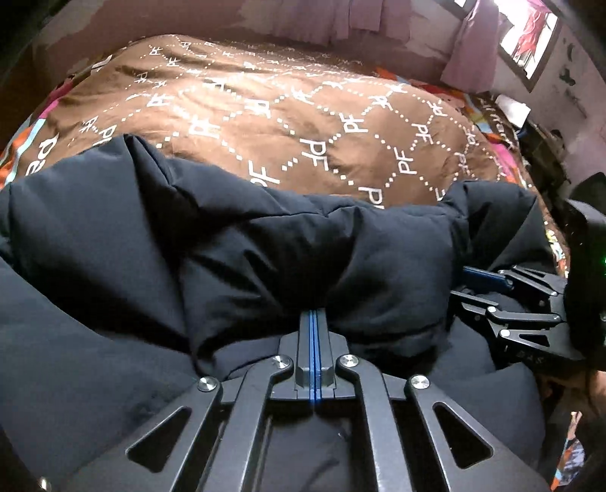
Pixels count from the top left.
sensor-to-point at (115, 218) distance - 68 mm.
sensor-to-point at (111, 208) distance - 68 mm.
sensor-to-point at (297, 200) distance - 110 mm.
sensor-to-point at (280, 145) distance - 187 mm.
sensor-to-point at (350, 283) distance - 105 mm.
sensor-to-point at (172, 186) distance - 82 mm.
